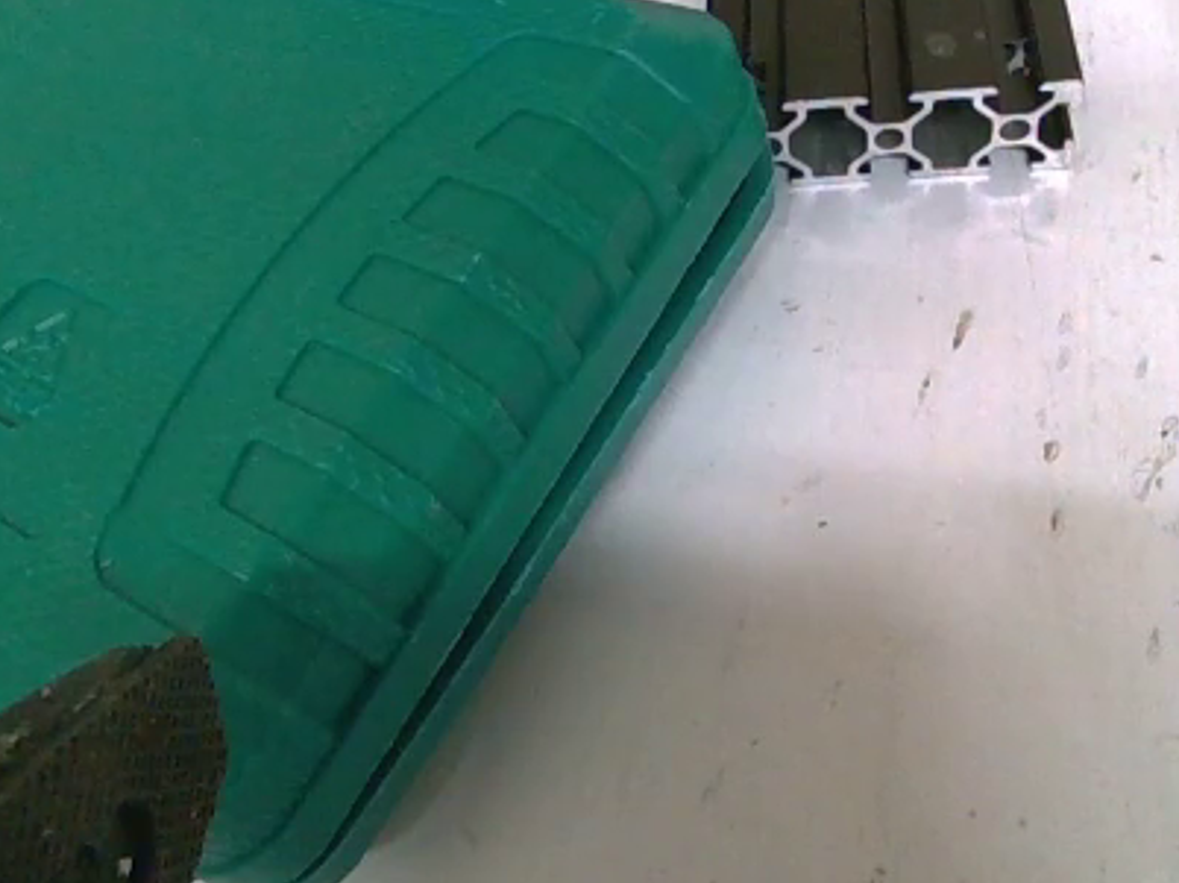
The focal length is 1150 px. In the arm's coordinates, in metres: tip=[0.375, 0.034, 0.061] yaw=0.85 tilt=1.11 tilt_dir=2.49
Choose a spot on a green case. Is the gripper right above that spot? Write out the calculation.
Green case: at (142, 335)
Spot straight below the gripper: (785, 861)
Gap right in the picture ≈ -0.071 m
Gap up in the picture ≈ 0.051 m
Picture right, in the arm's axes = (cos(yaw), sin(yaw)) = (cos(0.85), sin(0.85)) = (0.660, 0.751)
Picture up, in the arm's axes = (-sin(yaw), cos(yaw)) = (-0.751, 0.660)
Move = gap right · picture right + gap up · picture up = -0.071 · (0.660, 0.751) + 0.051 · (-0.751, 0.660) = (-0.085, -0.020) m
Target = tip + move = (0.375, 0.034) + (-0.085, -0.020) = (0.290, 0.014) m
Length of the move = √((-0.085)² + (-0.020)²) = 0.087 m
Lined up (within 0.02 m)? 0.087 ≥ 0.02, so no
